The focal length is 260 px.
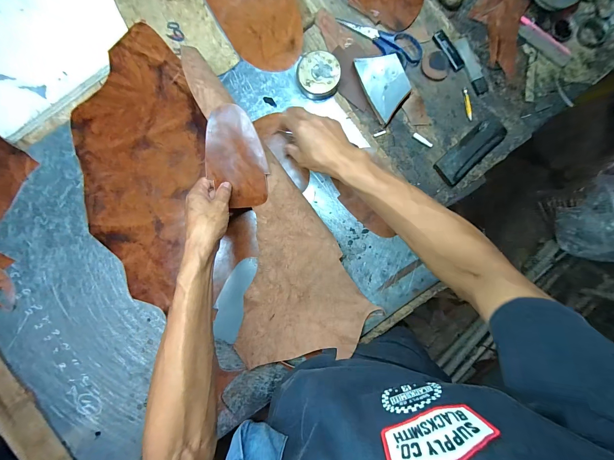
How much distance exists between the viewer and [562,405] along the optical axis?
179 mm

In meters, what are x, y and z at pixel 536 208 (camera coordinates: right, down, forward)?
(1.180, -0.109, 1.348)

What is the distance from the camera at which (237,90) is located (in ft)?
1.583

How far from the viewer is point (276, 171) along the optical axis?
42.5cm

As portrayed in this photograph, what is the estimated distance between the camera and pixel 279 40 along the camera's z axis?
48.1cm

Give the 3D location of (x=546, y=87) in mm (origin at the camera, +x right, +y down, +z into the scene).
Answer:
(483, -287, 528)

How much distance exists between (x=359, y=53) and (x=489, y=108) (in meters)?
0.275

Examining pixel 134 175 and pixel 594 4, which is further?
pixel 594 4

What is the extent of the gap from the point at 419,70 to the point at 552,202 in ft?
4.038

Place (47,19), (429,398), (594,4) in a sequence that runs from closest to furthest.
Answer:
(429,398)
(47,19)
(594,4)

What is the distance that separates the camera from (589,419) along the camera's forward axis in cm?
16.3

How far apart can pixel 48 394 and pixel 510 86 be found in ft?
3.416

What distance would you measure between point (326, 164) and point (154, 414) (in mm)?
356

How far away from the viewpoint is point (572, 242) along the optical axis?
46.50 inches

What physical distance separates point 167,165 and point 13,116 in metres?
0.282

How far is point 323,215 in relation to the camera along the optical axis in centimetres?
48.0

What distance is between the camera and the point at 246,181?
425 millimetres

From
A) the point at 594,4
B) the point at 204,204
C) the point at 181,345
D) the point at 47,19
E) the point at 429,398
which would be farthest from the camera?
the point at 594,4

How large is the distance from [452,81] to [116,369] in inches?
32.56

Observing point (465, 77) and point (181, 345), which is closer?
point (181, 345)

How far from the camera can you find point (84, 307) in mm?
473

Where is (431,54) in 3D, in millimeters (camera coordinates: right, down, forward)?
(237, -334, 500)

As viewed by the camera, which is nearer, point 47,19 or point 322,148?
point 322,148
